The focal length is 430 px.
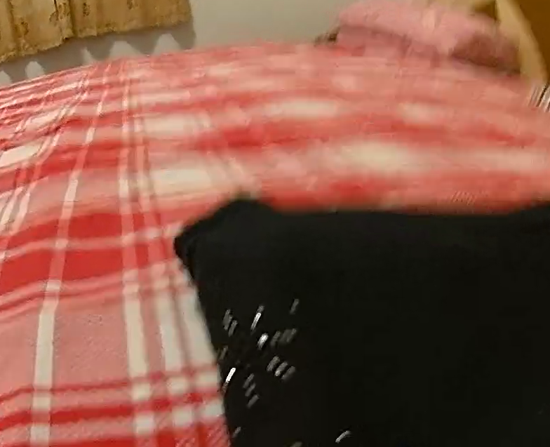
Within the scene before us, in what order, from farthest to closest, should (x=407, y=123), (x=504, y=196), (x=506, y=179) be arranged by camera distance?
(x=407, y=123)
(x=506, y=179)
(x=504, y=196)

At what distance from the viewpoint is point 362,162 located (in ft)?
1.111

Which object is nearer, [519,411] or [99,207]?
[519,411]

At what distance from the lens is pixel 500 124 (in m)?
0.530

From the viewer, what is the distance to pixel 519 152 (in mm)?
420

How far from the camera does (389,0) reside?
52.06 inches

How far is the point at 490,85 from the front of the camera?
87.2 centimetres

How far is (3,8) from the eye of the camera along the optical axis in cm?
161.4

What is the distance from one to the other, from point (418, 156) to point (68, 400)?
33.2 cm

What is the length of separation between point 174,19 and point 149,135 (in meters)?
1.846

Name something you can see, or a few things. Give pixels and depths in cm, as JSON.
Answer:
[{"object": "black knit pants", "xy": [473, 373], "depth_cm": 14.4}]

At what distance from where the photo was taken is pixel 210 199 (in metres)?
0.275

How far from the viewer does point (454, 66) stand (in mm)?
1068

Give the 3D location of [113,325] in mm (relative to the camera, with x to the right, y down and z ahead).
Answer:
(-68, 42, 168)

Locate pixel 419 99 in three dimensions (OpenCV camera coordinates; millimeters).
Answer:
(213, -191, 597)

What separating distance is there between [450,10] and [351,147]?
3.779ft

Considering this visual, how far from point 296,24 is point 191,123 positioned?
6.529ft

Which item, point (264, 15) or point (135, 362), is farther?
point (264, 15)
